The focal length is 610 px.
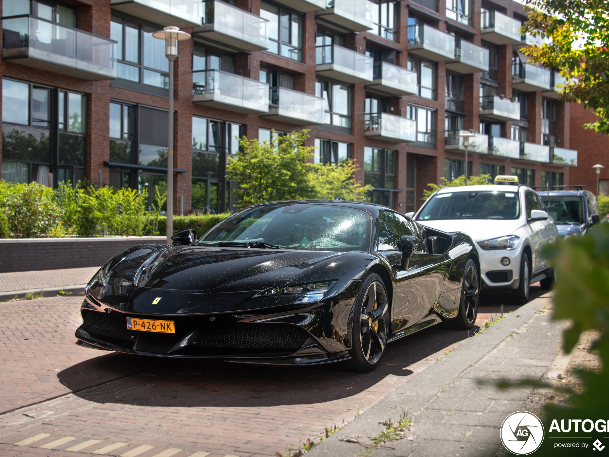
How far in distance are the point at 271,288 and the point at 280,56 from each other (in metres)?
26.3

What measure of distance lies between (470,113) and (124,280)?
40.8 meters

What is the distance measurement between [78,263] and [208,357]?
10637mm

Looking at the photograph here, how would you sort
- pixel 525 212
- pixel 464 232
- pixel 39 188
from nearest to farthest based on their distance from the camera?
pixel 464 232, pixel 525 212, pixel 39 188

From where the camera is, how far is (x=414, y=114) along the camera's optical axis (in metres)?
38.2

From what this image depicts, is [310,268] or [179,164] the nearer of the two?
[310,268]

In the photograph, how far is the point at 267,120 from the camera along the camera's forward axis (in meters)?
28.6

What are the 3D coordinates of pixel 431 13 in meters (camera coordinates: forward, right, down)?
(38.68, 8.16, -13.78)

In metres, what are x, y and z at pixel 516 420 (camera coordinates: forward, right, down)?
(2.79, 0.98, 0.89)

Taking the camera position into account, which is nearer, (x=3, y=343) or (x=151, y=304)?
(x=151, y=304)

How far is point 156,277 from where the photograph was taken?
4.54 metres

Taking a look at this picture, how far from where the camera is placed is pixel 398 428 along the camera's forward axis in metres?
3.10

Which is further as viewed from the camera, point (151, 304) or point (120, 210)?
point (120, 210)

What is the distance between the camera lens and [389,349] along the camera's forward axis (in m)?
5.97

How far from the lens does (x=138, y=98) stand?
2342 cm

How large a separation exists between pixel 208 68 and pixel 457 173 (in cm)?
2152

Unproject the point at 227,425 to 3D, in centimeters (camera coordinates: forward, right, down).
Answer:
(360, -46, 117)

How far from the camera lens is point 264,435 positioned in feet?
11.3

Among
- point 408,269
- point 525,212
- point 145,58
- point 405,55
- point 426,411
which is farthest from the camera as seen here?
point 405,55

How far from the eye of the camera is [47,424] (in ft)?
12.0

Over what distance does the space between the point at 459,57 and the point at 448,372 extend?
126ft

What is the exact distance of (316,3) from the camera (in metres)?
29.4

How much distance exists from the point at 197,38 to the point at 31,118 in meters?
8.14
